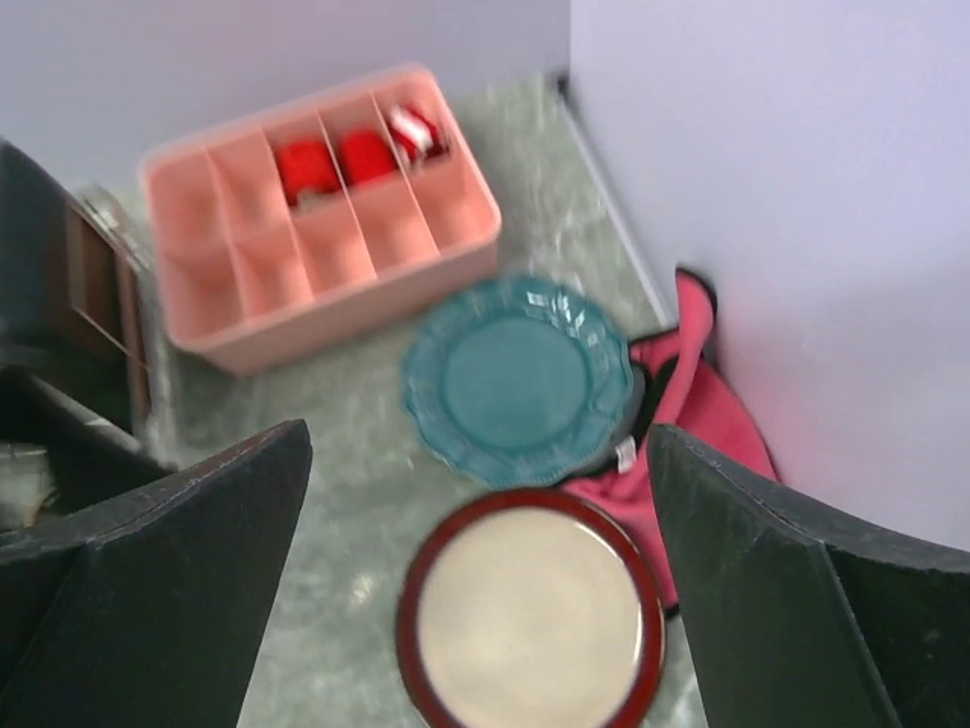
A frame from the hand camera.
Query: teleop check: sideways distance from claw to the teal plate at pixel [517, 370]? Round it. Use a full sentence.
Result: Laterally, the teal plate at pixel [517, 370] lies away from the gripper tips by 0.02 m right.
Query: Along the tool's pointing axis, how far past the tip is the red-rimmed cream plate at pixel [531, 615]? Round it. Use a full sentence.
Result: Moving straight along its axis, the tool tip reaches the level of the red-rimmed cream plate at pixel [531, 615] after 0.07 m.
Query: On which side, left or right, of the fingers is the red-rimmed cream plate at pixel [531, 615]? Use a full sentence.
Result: For alignment with the red-rimmed cream plate at pixel [531, 615], the direction of travel is right.
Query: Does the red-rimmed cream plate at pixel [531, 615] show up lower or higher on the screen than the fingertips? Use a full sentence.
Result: In the picture, the red-rimmed cream plate at pixel [531, 615] appears lower than the fingertips.
